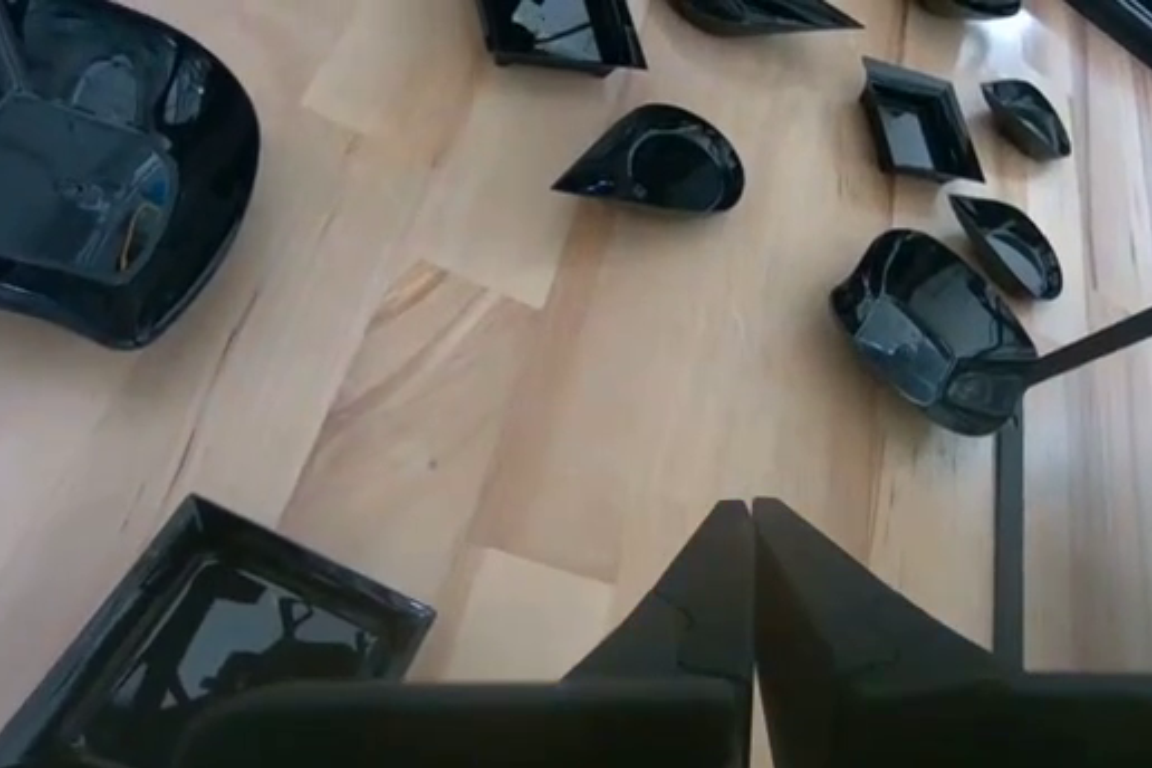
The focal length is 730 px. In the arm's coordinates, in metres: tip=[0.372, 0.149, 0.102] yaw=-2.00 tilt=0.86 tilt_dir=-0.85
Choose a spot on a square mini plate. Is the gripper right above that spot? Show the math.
Square mini plate: at (907, 99)
Going straight down, the gripper lands at: (543, 621)
Offset right in the picture ~ 0.160 m
Offset up in the picture ~ 0.259 m
Picture right, in the arm's axes = (cos(yaw), sin(yaw)) = (cos(-2.00), sin(-2.00)) = (-0.416, -0.909)
Picture up, in the arm's axes = (-sin(yaw), cos(yaw)) = (0.909, -0.416)
Move = offset right * picture right + offset up * picture up = 0.160 * (-0.416, -0.909) + 0.259 * (0.909, -0.416) = (0.169, -0.253) m
New position = tip + move = (0.372, 0.149) + (0.169, -0.253) = (0.541, -0.104) m
Length of the move = sqrt(0.169**2 + (-0.253)**2) = 0.304 m
Lined up (within 0.02 m)? 0.304 >= 0.02, so no
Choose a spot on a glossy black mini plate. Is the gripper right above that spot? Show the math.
Glossy black mini plate: at (565, 34)
Going straight down, the gripper lands at: (543, 621)
Offset right in the picture ~ -0.013 m (measured parallel to the ground, though from here the point appears right of the landing spot)
Offset up in the picture ~ 0.213 m
Picture right, in the arm's axes = (cos(yaw), sin(yaw)) = (cos(-2.00), sin(-2.00)) = (-0.416, -0.909)
Picture up, in the arm's axes = (-sin(yaw), cos(yaw)) = (0.909, -0.416)
Move = offset right * picture right + offset up * picture up = -0.013 * (-0.416, -0.909) + 0.213 * (0.909, -0.416) = (0.199, -0.077) m
New position = tip + move = (0.372, 0.149) + (0.199, -0.077) = (0.571, 0.072) m
Length of the move = sqrt(0.199**2 + (-0.077)**2) = 0.213 m
Lined up (within 0.02 m)? 0.213 >= 0.02, so no
